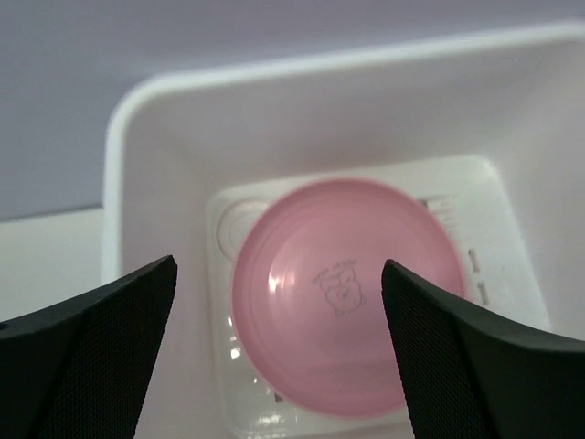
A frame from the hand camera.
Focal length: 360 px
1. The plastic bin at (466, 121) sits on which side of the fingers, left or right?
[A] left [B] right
[B] right
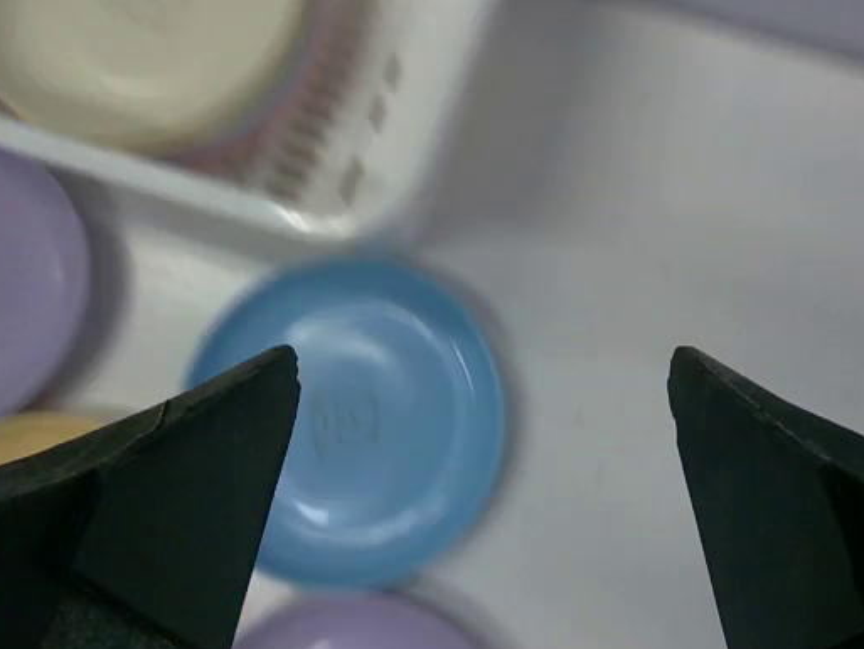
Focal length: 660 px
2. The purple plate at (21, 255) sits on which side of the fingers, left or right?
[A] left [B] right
[A] left
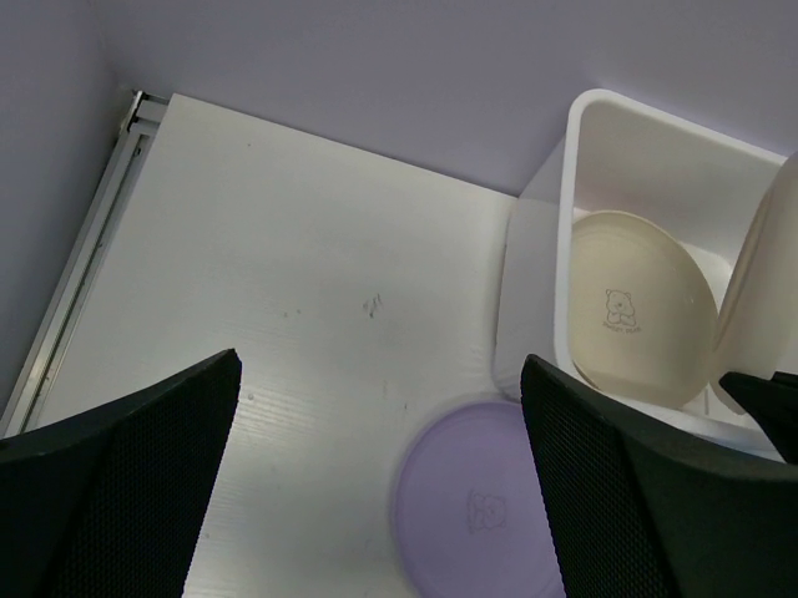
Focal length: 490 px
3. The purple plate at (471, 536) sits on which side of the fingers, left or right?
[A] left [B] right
[B] right
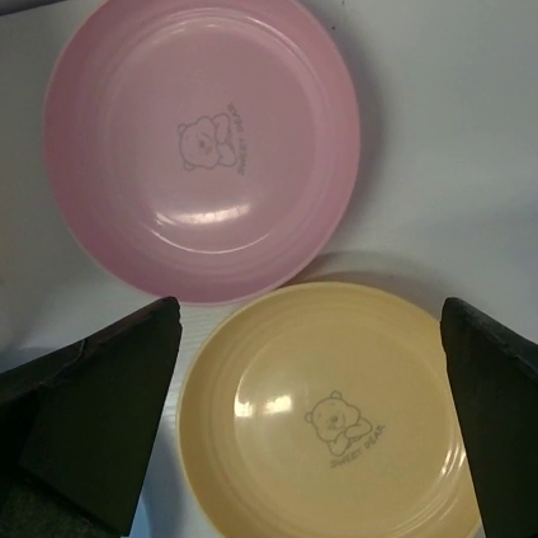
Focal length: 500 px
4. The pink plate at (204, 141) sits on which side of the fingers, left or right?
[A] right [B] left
[B] left
